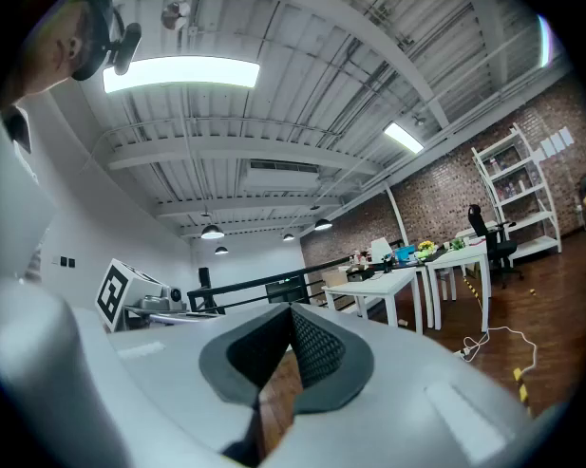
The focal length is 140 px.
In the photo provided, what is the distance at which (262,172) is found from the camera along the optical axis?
2.31m

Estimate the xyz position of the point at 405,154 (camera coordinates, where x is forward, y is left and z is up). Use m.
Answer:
(2.793, -2.827, 2.003)

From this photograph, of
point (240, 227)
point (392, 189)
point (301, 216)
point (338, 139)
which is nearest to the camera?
point (338, 139)

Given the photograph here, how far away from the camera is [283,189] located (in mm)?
3054

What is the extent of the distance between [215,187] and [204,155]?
1338 mm

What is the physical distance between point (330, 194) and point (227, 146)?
144.87 inches

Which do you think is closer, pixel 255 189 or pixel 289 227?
pixel 255 189

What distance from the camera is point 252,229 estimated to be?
5448 mm

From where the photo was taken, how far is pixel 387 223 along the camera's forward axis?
354.7 cm

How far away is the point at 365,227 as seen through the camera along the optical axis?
4.28 metres

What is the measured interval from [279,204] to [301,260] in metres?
3.56

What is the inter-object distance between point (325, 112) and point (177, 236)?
204.28 inches

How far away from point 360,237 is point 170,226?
19.788 feet

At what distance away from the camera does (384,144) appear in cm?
251.3

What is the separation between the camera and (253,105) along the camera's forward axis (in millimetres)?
1409

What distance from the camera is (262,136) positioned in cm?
194.0

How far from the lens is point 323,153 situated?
2422 mm

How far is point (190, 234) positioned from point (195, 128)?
160.44 inches

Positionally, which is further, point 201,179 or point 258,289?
point 258,289

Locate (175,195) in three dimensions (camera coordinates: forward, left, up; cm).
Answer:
(265.6, 267.3, 88.0)

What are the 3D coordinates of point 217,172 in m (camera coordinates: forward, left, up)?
(2.433, 1.454, 1.182)

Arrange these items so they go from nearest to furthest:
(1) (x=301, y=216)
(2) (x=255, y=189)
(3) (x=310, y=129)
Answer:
1. (3) (x=310, y=129)
2. (2) (x=255, y=189)
3. (1) (x=301, y=216)
